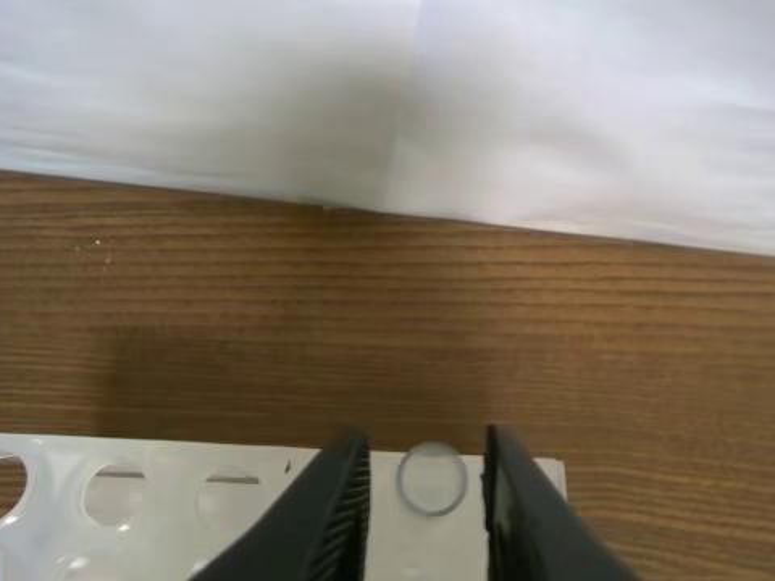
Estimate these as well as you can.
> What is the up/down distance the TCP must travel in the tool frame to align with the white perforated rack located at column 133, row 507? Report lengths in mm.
You need 51 millimetres down.
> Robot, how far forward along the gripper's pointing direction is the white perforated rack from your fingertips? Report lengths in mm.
Something like 29 millimetres.
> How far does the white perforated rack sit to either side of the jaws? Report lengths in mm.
Something like 84 millimetres left.
